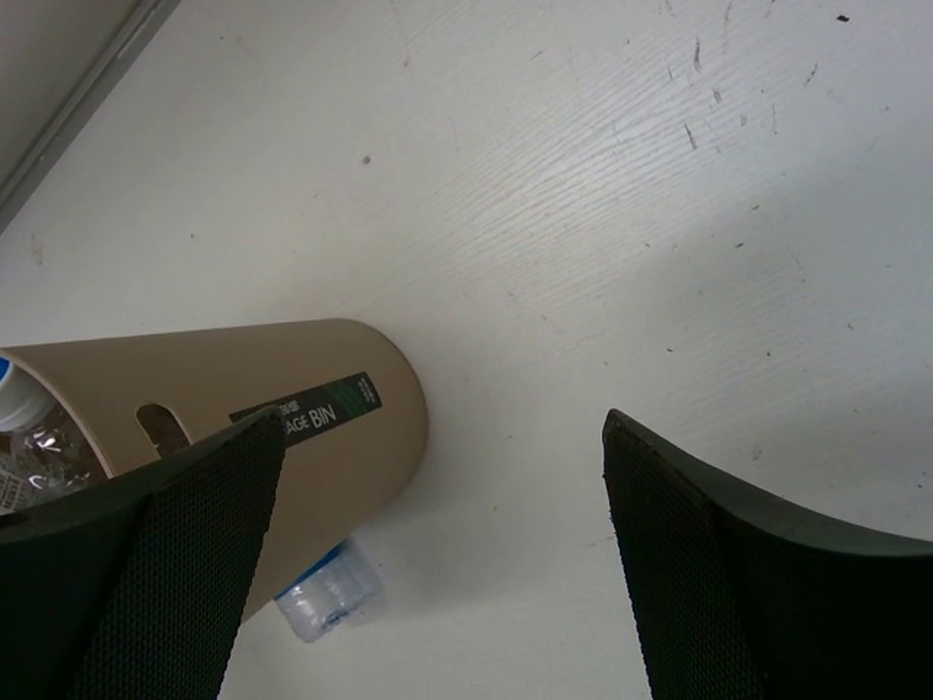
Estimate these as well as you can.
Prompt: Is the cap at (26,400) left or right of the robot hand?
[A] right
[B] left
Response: B

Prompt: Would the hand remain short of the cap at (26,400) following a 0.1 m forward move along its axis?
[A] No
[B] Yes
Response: A

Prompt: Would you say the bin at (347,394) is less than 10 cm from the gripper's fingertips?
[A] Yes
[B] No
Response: B

